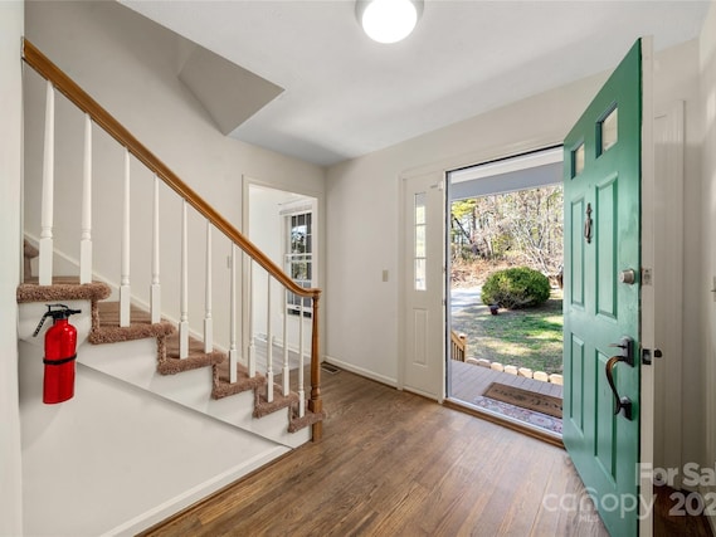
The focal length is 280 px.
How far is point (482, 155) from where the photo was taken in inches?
92.0

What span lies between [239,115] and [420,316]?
2.44 metres

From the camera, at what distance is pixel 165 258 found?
8.03 ft

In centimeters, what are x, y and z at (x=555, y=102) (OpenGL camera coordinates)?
(141, 118, -199)

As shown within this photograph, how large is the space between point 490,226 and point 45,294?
23.1 feet

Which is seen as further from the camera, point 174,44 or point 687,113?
point 174,44

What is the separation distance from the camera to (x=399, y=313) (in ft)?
9.47

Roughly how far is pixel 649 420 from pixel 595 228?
88 cm

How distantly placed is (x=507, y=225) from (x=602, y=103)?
5.51 m

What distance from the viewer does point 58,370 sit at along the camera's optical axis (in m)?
1.04

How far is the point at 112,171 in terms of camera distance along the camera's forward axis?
218 centimetres

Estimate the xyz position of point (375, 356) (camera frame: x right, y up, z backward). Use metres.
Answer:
(0.20, -0.98, -3.13)

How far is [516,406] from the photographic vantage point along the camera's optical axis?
2.62m

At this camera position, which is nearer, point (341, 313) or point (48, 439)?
point (48, 439)

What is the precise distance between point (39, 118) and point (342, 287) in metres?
2.79

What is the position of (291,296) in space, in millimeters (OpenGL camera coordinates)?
(-1026, -431, -4401)

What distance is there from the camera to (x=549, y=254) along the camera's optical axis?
6.06 metres

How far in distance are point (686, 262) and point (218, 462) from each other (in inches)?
111

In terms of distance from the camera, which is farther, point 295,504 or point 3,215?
point 295,504

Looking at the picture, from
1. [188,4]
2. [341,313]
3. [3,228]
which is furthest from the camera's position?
[341,313]

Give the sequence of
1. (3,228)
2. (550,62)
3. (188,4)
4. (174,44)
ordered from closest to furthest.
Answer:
(3,228) < (188,4) < (550,62) < (174,44)

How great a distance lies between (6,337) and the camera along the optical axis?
0.96m

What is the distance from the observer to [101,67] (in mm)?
2148
